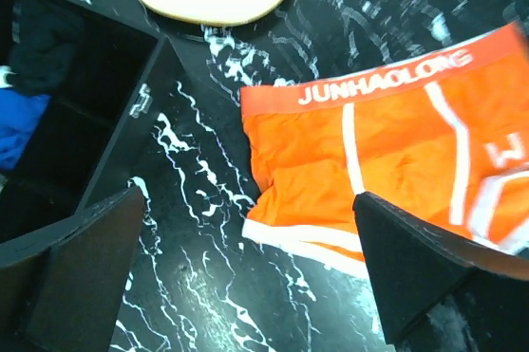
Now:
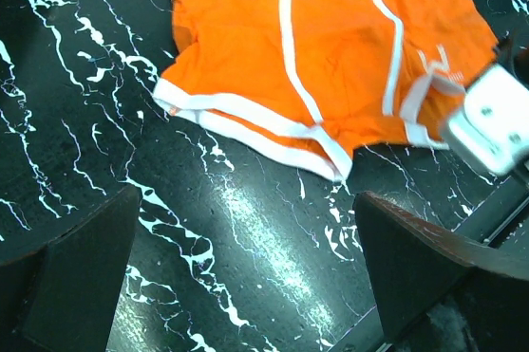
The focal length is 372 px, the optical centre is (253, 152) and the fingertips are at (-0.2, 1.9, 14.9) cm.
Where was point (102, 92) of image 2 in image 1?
[212, 225]
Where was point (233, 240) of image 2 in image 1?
out of view
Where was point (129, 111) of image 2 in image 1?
[232, 242]
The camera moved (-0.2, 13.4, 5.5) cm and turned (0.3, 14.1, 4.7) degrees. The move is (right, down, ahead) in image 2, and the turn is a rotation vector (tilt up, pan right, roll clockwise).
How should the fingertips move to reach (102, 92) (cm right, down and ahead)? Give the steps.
In image 1: (212, 225)
Lens distortion: small
With the camera's turn undone = (212, 225) rotated by (-0.3, -14.1, -4.7) degrees = (122, 239)
Shift in y = 239 - 92 = 147 px
Pixels from centre = 239 - 152 = 87 px
Depth = (focal length × move down - pixels from centre × move ahead) / shift = (372 × 13.4 - 87 × 5.5) / 147 = (4984.8 - 478.5) / 147 = 4506.3 / 147 = 30.7 cm
Right of the camera = (x - centre x) × depth / focal length = (102 - 253) × 30.7 / 372 = -12.5 cm
Down from the camera = (y - centre y) × depth / focal length = (92 - 152) × 30.7 / 372 = -5.0 cm
Offset = (right, down, depth) - fingertips = (-12.5, -5.0, 30.7) - (-0.2, 1.9, 14.9) = (-12.3, -6.9, 15.8) cm
Between the fingers? no
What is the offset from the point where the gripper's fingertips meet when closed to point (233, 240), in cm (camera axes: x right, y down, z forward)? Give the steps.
In image 1: out of view, so can't triangulate
Depth by eye ≈ 31.1 cm
Right of the camera = (x - centre x) × depth / focal length = (233 - 253) × 31.1 / 372 = -1.7 cm
Down from the camera = (y - centre y) × depth / focal length = (240 - 152) × 31.1 / 372 = 7.4 cm
Offset = (right, down, depth) - fingertips = (-1.7, 7.4, 31.1) - (-0.2, 1.9, 14.9) = (-1.5, 5.5, 16.2) cm
Between the fingers? no
